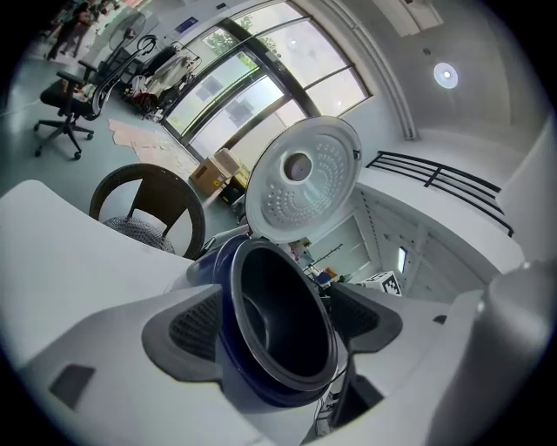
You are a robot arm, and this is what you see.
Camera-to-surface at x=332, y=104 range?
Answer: 2.39 m
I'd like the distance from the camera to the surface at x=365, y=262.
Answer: 5.18 m
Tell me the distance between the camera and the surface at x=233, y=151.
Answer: 2.64 m
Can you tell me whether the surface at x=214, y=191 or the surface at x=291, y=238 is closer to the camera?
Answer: the surface at x=291, y=238
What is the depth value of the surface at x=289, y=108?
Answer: 2.38 m
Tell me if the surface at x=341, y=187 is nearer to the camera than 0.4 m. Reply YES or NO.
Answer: YES
